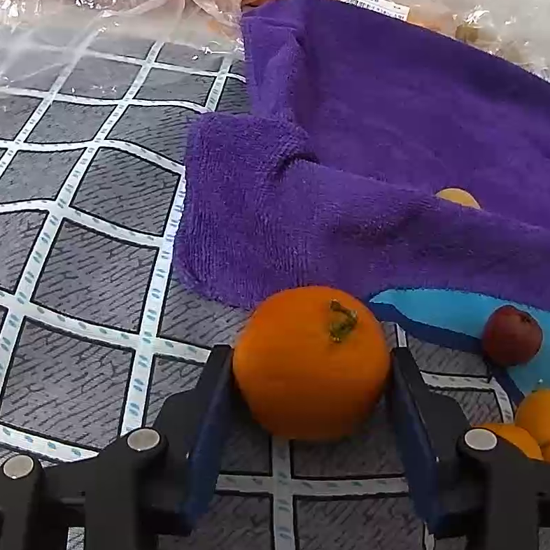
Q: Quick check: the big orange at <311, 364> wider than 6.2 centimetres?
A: No.
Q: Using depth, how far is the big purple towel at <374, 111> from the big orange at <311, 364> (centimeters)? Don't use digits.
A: Eighteen centimetres.
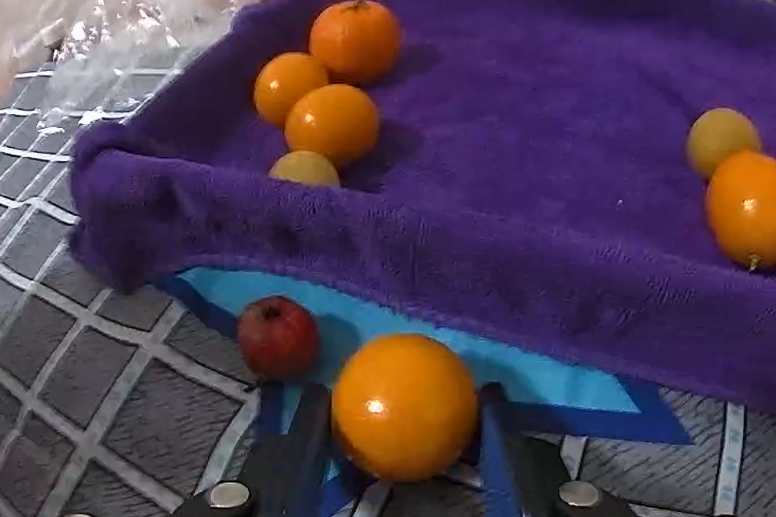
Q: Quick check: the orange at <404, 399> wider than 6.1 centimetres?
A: No.
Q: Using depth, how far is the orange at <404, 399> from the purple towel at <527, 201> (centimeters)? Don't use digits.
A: Nine centimetres.
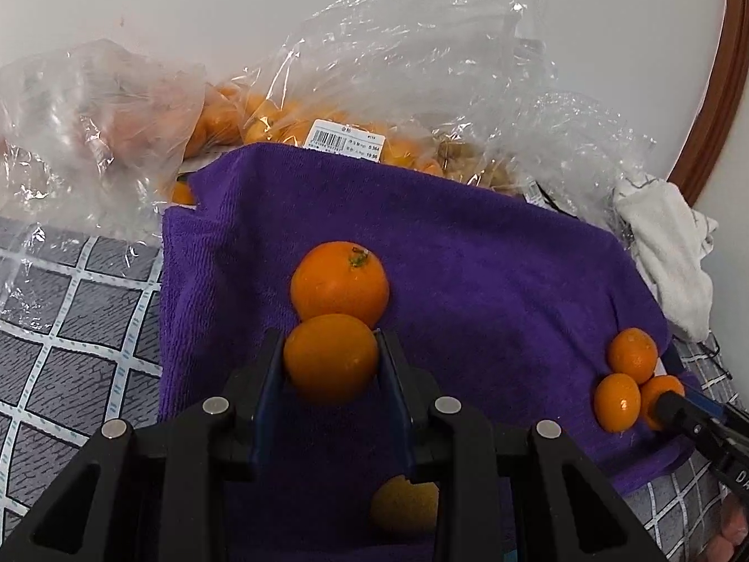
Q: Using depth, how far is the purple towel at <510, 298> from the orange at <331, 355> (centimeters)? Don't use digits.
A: Fifteen centimetres.
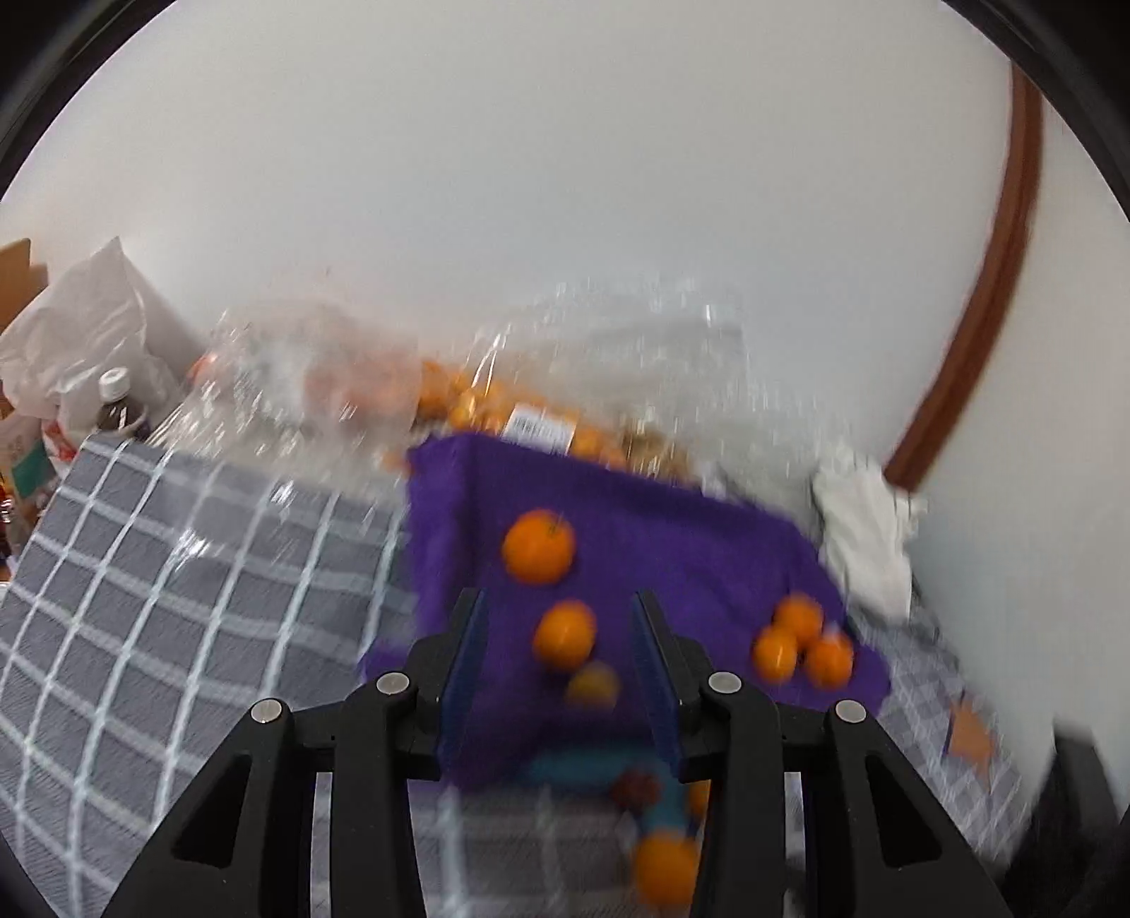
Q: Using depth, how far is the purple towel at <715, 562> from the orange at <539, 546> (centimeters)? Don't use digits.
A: Eighteen centimetres.
